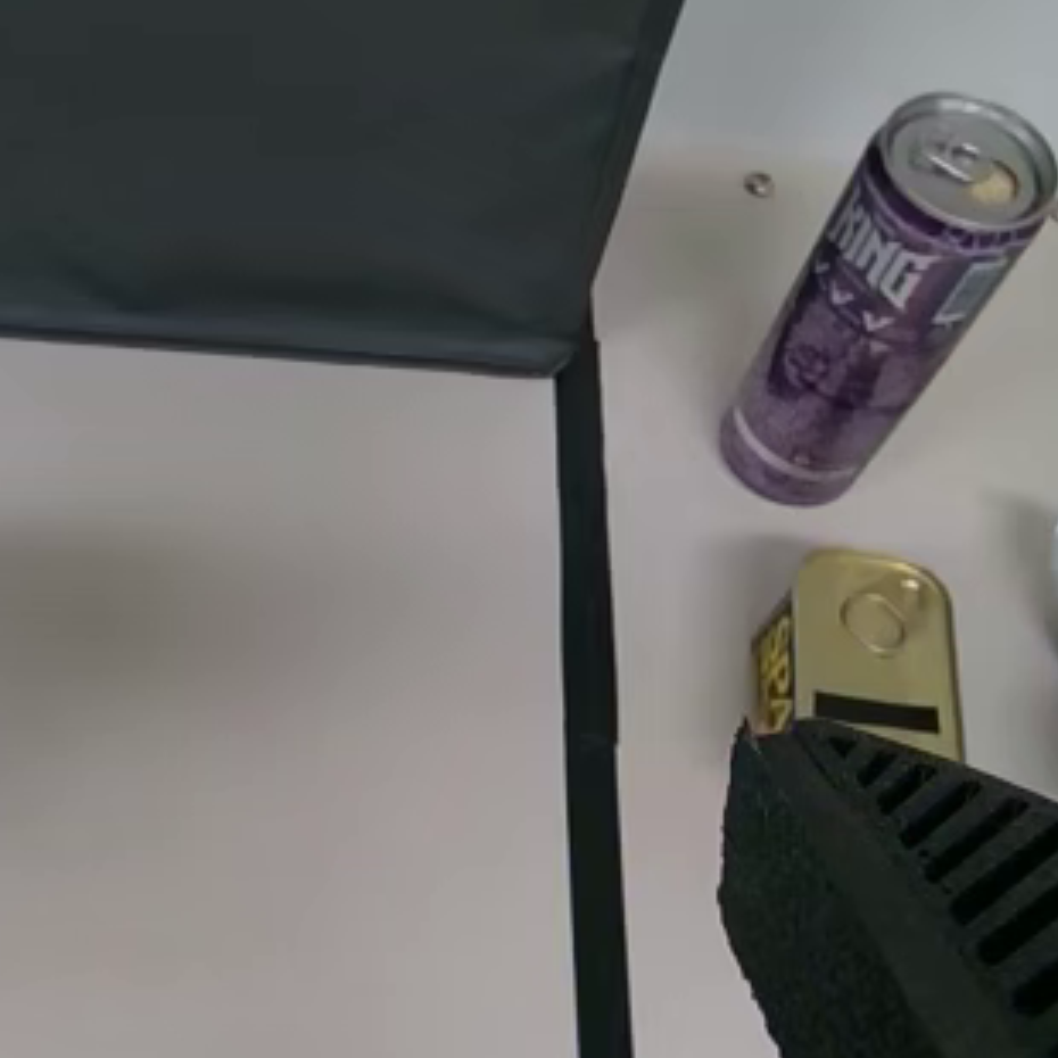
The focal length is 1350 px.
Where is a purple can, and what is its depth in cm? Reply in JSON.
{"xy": [950, 199], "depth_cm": 39.1}
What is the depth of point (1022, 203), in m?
0.394
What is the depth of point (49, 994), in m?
0.422
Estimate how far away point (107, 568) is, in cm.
48.8
